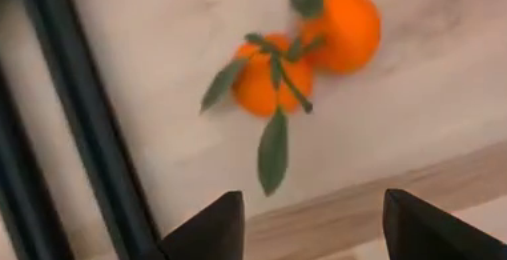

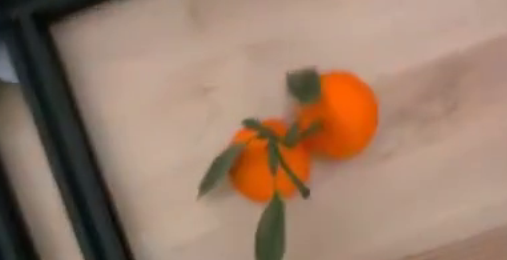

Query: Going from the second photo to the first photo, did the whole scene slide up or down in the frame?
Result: up
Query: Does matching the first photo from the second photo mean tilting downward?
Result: yes
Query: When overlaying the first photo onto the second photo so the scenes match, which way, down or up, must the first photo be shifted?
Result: down
